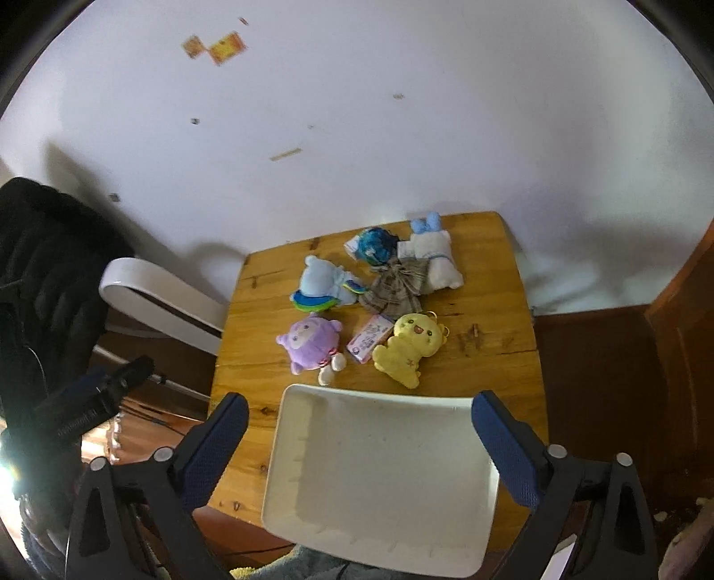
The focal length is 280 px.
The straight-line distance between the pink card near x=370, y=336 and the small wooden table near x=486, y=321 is 202 mm.
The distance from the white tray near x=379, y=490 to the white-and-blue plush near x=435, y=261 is 384 mm.
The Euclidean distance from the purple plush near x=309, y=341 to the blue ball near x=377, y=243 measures 229 mm.
